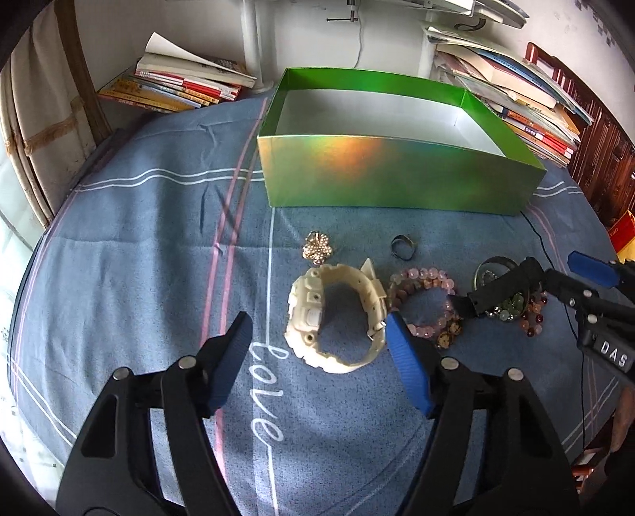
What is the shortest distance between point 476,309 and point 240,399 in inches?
6.68

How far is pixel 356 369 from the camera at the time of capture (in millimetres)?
138

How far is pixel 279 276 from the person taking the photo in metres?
0.175

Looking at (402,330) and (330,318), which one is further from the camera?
(330,318)

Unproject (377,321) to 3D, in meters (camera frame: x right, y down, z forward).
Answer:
(0.036, 0.042, 0.139)

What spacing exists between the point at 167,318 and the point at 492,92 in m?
0.501

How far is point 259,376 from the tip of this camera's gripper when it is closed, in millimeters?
55

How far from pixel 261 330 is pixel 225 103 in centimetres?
36.7

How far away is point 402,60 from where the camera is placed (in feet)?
1.307

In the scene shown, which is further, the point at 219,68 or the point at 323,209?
the point at 219,68

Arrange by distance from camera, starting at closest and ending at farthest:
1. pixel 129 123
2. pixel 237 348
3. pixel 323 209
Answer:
pixel 237 348
pixel 323 209
pixel 129 123

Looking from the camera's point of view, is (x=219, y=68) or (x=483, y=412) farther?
(x=219, y=68)

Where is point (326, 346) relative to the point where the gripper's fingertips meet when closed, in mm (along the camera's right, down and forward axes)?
(6, 25, 16)

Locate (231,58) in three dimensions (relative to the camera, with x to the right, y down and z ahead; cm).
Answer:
(-18.6, -41.9, 37.9)

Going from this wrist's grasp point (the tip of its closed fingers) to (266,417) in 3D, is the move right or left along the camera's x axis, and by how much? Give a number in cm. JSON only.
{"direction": "left", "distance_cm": 3.0}

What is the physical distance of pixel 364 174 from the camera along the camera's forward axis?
0.178 m

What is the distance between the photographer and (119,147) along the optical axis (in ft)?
1.035

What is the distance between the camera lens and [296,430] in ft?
0.380

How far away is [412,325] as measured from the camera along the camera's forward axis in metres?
0.148

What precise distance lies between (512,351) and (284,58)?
0.609 meters

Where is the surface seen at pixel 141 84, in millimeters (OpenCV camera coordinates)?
(-324, -308, 277)

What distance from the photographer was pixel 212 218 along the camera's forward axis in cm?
20.6

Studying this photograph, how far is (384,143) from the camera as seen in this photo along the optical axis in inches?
6.02

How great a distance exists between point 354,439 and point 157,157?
14.75 inches

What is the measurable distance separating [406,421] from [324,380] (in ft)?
0.195

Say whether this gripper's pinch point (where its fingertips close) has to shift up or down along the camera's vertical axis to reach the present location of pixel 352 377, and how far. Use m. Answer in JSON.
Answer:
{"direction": "down", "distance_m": 0.042}

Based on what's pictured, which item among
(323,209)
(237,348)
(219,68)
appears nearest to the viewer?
(237,348)
